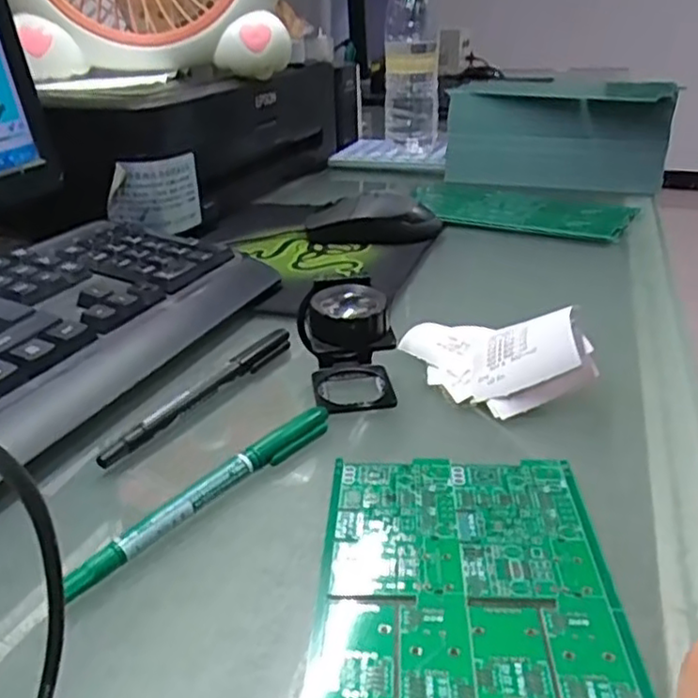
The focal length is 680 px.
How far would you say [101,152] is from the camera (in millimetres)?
559

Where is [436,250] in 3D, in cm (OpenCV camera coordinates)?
(7.6, -8.5, 58.9)

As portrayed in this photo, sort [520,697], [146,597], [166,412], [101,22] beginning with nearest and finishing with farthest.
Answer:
[520,697] → [146,597] → [166,412] → [101,22]

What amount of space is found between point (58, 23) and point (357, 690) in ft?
1.955

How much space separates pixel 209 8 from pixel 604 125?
39.2 cm

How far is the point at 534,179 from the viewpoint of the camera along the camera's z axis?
2.355 ft

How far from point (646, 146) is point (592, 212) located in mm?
125

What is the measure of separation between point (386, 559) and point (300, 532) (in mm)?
38

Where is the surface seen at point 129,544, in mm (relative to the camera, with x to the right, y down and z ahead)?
(-80, 71, 249)

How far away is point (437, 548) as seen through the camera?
0.825 ft

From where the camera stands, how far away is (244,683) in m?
0.205

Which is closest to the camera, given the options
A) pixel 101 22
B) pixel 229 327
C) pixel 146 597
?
pixel 146 597

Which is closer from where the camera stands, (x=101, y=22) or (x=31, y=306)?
(x=31, y=306)

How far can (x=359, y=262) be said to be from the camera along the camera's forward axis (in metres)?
0.533

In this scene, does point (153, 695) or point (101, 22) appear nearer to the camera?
point (153, 695)

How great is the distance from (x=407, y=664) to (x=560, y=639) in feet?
0.162

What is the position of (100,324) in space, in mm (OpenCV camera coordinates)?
(-138, -14, 378)

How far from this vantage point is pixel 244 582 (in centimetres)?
24.1

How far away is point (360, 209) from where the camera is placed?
0.571 m

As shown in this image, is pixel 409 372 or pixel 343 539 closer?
pixel 343 539

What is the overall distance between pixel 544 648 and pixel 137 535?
0.482ft

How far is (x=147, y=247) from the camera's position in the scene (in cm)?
47.0

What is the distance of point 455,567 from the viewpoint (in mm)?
242
